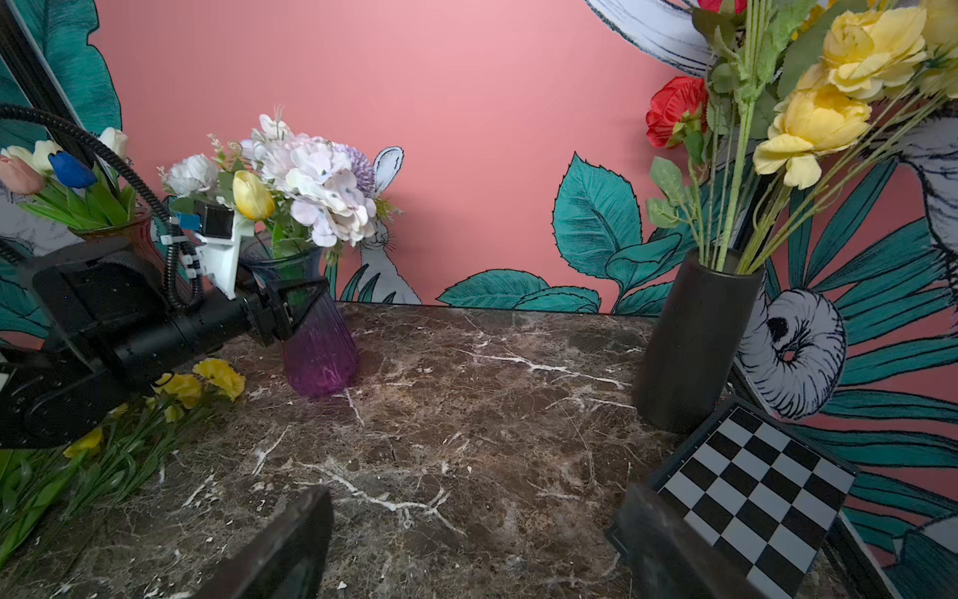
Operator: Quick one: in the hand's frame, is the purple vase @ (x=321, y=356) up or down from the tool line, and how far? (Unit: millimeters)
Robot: down 178
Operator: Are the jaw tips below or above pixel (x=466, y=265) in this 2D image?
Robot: Below.
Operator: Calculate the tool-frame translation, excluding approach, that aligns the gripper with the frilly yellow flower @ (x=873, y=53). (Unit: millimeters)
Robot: right 278, up 133
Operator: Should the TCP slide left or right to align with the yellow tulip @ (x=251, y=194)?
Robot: left
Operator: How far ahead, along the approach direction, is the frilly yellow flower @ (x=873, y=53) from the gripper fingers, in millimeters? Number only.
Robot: 226
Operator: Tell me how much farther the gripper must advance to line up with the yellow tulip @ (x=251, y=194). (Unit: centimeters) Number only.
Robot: 25
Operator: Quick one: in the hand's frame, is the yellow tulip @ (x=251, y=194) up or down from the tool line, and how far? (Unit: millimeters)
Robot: up 39
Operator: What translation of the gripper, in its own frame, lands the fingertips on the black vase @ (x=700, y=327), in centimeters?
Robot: right 24, down 9, forward 26
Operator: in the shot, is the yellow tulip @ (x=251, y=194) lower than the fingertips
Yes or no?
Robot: No.
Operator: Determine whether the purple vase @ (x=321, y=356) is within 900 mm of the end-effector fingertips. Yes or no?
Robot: Yes.
